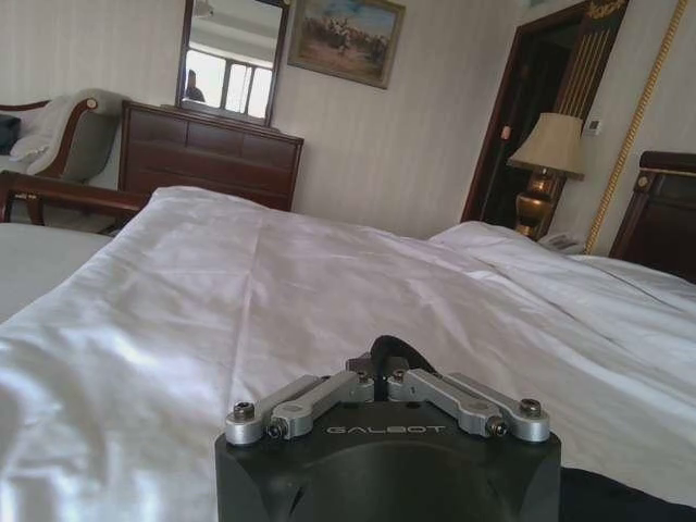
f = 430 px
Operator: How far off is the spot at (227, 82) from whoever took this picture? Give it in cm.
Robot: 313.1 centimetres
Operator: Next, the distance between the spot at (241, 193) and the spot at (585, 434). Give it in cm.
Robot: 272.3 centimetres
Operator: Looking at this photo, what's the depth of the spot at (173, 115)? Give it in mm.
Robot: 2732 millimetres
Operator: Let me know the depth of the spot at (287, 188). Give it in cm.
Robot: 302.9 centimetres
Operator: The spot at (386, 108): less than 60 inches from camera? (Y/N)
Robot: N
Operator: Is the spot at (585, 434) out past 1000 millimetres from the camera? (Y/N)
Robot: N
